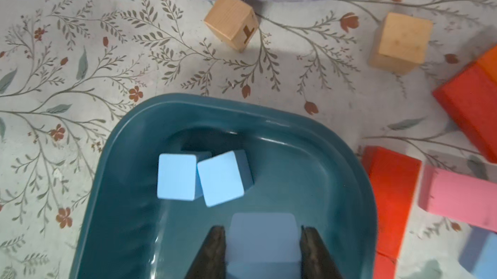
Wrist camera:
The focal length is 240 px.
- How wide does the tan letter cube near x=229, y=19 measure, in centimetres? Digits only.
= 3.9
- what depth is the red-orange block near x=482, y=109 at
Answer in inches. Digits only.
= 6.4
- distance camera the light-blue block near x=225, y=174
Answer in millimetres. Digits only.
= 170
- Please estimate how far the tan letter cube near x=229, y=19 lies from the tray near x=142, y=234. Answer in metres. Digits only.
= 0.171
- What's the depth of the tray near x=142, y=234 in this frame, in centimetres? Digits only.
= 18.5
